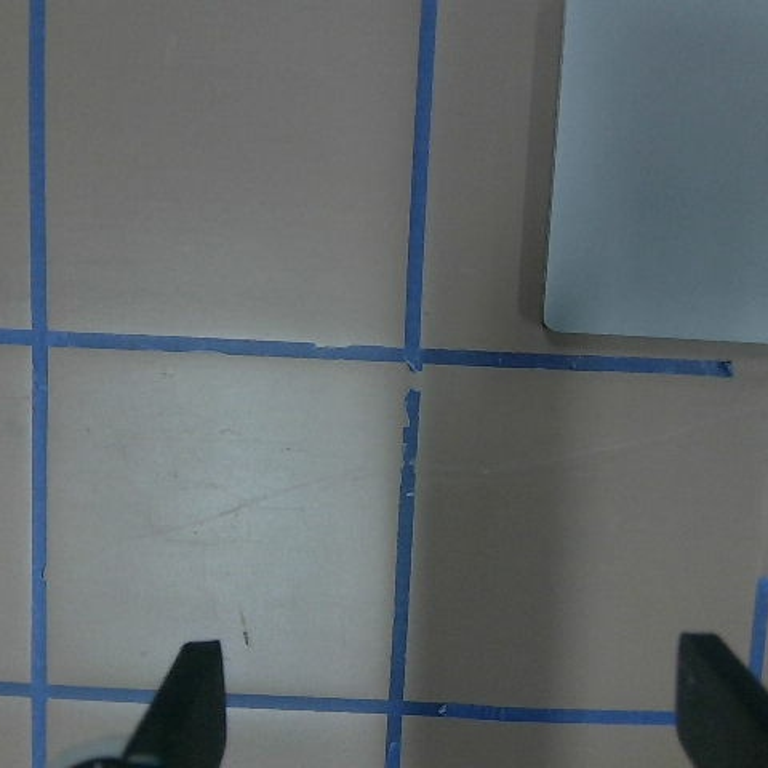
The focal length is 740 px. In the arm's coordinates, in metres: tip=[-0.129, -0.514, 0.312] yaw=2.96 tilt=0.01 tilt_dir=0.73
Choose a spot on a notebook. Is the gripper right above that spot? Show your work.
Notebook: at (720, 160)
Going straight down, the gripper lands at: (409, 420)
Offset right in the image ≈ 0.191 m
Offset up in the image ≈ 0.160 m
Image right, in the arm's axes = (cos(yaw), sin(yaw)) = (cos(2.96), sin(2.96)) = (-0.984, 0.181)
Image up, in the arm's axes = (-sin(yaw), cos(yaw)) = (-0.181, -0.984)
Move = offset right × image right + offset up × image up = 0.191 × (-0.984, 0.181) + 0.160 × (-0.181, -0.984) = (-0.217, -0.123) m
Target = tip + move = (-0.129, -0.514) + (-0.217, -0.123) = (-0.346, -0.637) m
Distance to move = √((-0.217)² + (-0.123)²) = 0.249 m
Lined up (within 0.02 m)? 0.249 ≥ 0.02, so no
